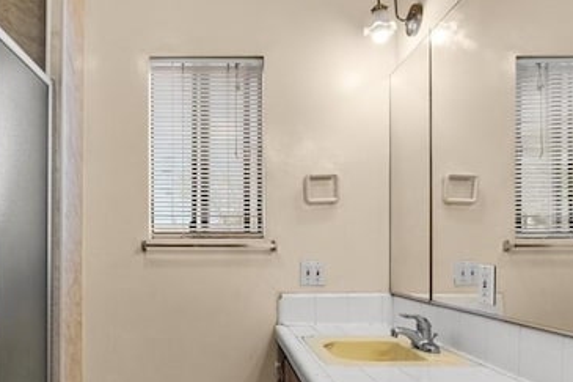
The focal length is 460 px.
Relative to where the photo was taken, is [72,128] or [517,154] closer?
[517,154]

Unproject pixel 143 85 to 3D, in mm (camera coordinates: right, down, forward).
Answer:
(-705, -507, 2237)

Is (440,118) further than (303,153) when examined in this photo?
No

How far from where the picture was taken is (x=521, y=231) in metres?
1.42

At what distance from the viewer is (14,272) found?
1.43 m

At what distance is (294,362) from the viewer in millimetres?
1521

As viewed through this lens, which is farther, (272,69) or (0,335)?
(272,69)

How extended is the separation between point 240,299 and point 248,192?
1.73 feet

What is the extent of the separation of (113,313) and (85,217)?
0.49 metres

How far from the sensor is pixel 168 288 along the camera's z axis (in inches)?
84.3

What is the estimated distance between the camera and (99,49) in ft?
7.28

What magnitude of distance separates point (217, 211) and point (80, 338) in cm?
90

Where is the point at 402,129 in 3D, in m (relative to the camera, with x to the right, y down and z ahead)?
(0.51, -0.27, 2.27)

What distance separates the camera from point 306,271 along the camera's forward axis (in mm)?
2245

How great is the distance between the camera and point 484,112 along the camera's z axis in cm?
166

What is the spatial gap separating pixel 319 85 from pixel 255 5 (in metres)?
0.50

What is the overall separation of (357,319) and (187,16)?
1689 mm

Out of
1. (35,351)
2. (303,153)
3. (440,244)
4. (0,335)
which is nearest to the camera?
(0,335)

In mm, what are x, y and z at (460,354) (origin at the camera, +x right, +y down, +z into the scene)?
(593, 573, 1645)

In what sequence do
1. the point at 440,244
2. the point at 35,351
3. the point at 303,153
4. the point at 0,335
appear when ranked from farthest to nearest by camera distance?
the point at 303,153 → the point at 440,244 → the point at 35,351 → the point at 0,335

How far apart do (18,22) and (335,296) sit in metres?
1.92

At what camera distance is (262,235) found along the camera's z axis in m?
2.25

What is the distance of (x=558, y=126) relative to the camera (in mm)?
1333
